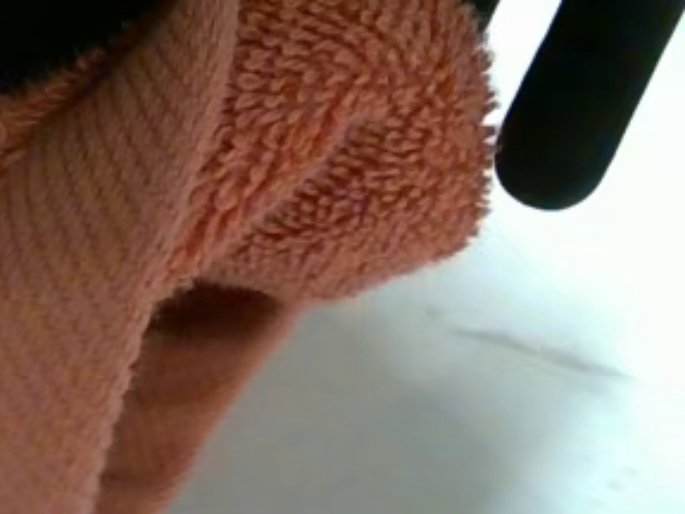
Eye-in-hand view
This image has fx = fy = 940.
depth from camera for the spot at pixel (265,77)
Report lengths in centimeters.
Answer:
I'd estimate 9.1 cm.
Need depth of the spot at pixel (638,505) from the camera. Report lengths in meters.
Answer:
0.195 m or so.
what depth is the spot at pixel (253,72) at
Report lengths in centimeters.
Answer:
I'd estimate 9.1 cm.
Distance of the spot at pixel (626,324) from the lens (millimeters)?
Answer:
238 mm or so.
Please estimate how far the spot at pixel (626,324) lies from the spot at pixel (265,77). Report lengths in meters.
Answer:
They're about 0.169 m apart.
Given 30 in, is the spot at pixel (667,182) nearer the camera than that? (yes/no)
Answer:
yes
